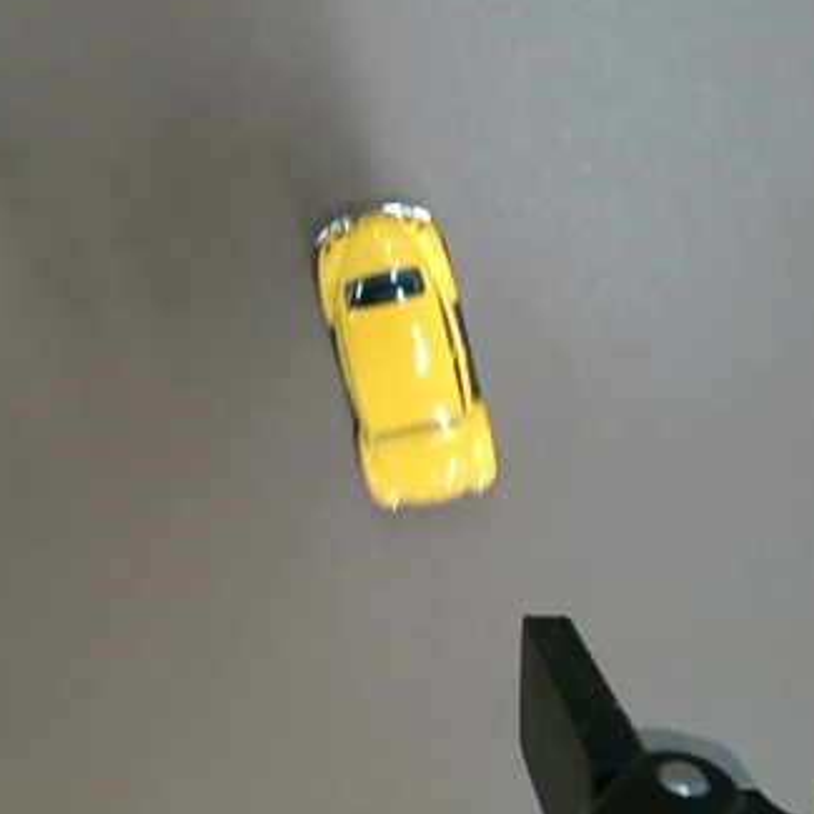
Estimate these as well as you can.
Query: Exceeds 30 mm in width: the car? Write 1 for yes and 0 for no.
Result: 1
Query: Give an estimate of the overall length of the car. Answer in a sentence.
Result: I'd put the car at 105 mm.
